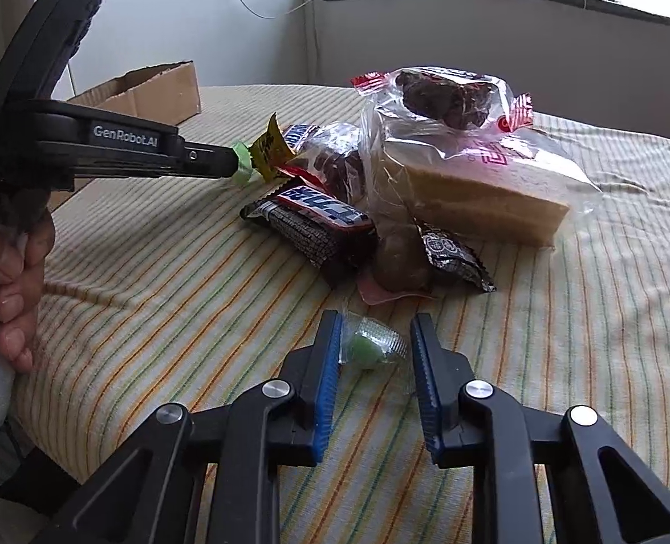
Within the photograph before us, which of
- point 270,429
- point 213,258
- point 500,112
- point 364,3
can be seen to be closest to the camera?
point 270,429

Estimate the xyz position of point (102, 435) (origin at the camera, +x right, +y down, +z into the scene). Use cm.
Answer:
(-9.0, 6.5, 10.2)

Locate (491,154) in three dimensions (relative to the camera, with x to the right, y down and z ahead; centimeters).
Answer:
(6.6, -4.9, 13.2)

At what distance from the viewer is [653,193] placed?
187 mm

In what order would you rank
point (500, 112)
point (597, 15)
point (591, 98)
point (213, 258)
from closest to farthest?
point (500, 112), point (213, 258), point (597, 15), point (591, 98)

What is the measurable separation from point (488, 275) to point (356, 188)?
0.08m

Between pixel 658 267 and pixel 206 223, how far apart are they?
0.852 ft

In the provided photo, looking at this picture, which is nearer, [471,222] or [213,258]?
[471,222]

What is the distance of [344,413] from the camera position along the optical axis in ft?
0.36

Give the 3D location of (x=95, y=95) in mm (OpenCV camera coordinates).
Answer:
(-338, -225, 353)

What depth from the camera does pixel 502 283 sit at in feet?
0.47

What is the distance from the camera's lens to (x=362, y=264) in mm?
150

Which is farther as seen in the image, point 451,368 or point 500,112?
point 500,112

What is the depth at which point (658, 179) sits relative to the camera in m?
0.20

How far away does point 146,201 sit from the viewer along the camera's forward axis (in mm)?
219

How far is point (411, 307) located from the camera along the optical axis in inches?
5.47

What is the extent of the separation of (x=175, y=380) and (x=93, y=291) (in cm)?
7.8

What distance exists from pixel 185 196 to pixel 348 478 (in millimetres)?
197

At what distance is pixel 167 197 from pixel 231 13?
0.54 m

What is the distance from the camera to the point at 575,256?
149 millimetres

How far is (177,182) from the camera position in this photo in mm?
234

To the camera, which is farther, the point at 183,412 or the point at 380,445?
the point at 380,445

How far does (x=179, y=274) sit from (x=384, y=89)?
13.6 cm
